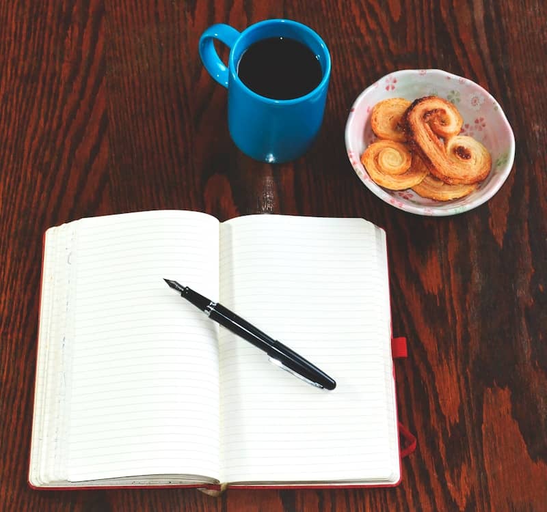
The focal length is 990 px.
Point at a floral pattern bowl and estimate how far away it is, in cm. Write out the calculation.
Pixel: (474, 125)
Edges: (349, 110), (513, 155)
Size in the image = sqrt((513 - 349)**2 + (155 - 110)**2) = 170 px
True size ~ 14.5 cm
Depth = focal length * true size / size in the image = 990 * 14.5 / 170 = 84.4 cm
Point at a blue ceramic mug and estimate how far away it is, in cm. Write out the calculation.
Pixel: (261, 111)
Edges: (243, 31), (292, 159)
Size in the image = sqrt((292 - 243)**2 + (159 - 31)**2) = 137 px
True size ~ 10.8 cm
Depth = focal length * true size / size in the image = 990 * 10.8 / 137 = 78.0 cm
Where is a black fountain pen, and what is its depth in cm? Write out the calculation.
Pixel: (257, 338)
Edges: (164, 279), (334, 388)
Size in the image = sqrt((334 - 164)**2 + (388 - 279)**2) = 202 px
True size ~ 15.7 cm
Depth = focal length * true size / size in the image = 990 * 15.7 / 202 = 76.9 cm
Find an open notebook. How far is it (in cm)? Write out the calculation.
Pixel: (198, 369)
Edges: (39, 356), (390, 353)
Size in the image = sqrt((390 - 39)**2 + (356 - 353)**2) = 351 px
True size ~ 27.6 cm
Depth = focal length * true size / size in the image = 990 * 27.6 / 351 = 77.8 cm
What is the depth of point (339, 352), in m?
0.794
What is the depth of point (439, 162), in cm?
81.7
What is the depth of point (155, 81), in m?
0.884
